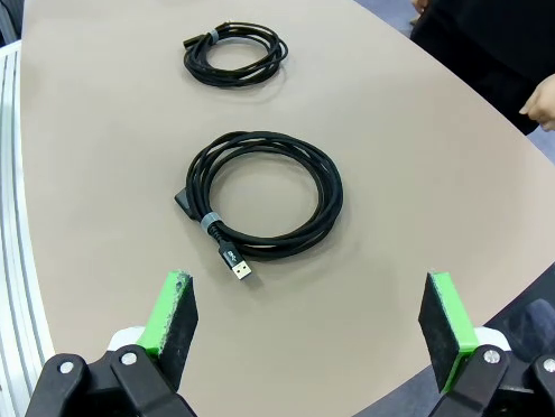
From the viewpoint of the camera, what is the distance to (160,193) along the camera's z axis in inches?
15.73

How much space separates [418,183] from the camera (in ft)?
1.369

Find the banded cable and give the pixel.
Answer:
(265, 195)

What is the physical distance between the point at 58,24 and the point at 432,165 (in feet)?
2.286

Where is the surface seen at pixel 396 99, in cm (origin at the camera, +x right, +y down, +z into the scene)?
(15.5, -14.4, 50.3)

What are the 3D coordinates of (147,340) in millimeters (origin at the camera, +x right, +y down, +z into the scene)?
(-35, 36, 102)

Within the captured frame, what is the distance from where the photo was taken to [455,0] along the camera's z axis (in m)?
0.708

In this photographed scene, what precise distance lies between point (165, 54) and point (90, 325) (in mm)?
406

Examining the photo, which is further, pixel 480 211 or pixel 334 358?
pixel 480 211

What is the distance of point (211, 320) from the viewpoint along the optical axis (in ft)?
1.059

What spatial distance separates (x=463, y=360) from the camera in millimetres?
97

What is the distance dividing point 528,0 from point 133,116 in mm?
707

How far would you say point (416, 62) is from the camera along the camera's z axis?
0.561 meters

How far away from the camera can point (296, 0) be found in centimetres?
67.2

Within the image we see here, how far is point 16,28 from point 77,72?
1704 mm

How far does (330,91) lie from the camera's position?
505mm

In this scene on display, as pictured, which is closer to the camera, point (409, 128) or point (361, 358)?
point (361, 358)

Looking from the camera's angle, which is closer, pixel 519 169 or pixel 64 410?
pixel 64 410
